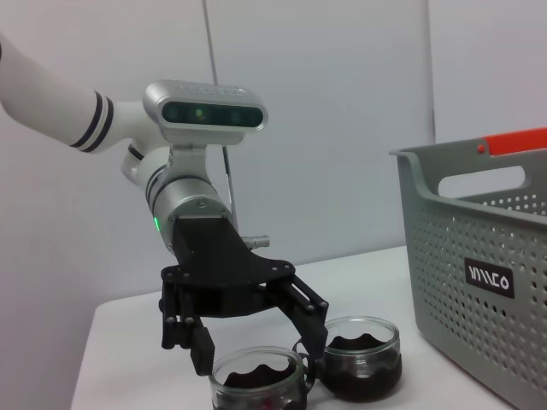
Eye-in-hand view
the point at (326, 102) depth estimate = 33 in.
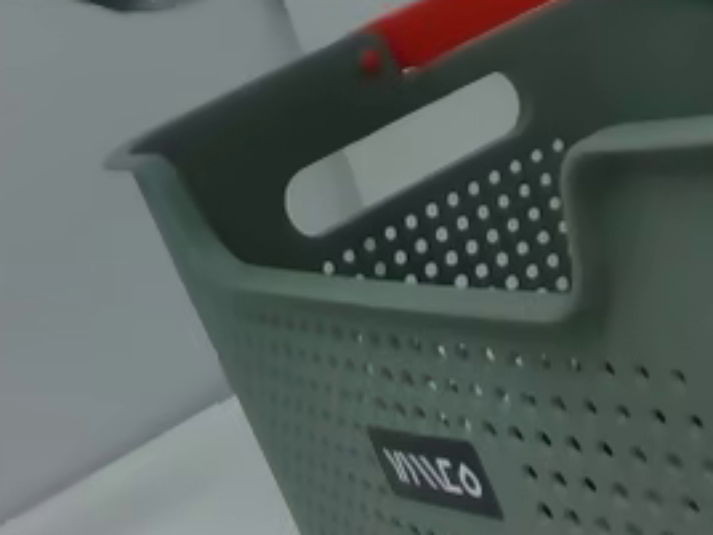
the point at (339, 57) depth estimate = 24 in.
